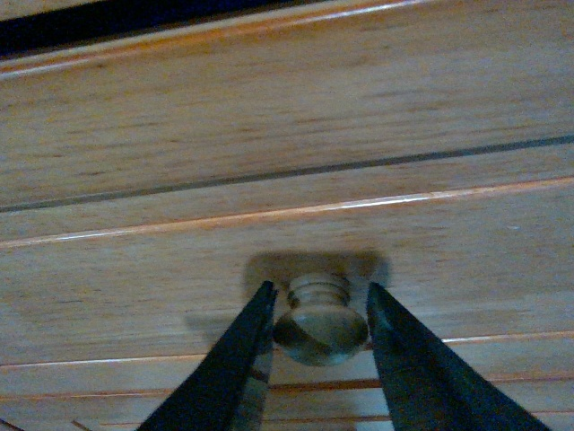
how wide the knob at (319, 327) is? Approximately 22 mm
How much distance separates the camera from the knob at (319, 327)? Approximately 88 mm
